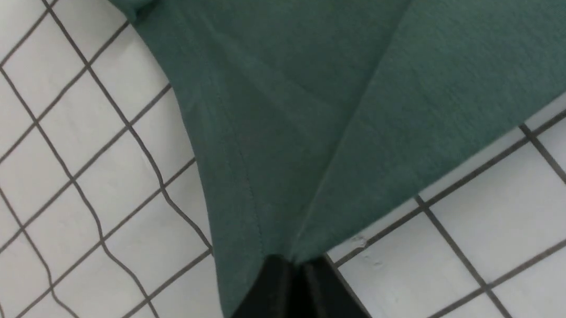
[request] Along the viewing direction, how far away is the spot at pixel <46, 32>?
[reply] around 26.0 cm
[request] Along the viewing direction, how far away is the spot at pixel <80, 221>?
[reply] around 26.1 cm
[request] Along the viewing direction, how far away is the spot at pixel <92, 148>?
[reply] around 25.5 cm
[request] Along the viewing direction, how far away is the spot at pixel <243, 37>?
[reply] around 21.8 cm
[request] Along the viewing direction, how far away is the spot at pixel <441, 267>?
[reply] around 19.6 cm
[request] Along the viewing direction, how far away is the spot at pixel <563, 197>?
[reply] around 17.9 cm
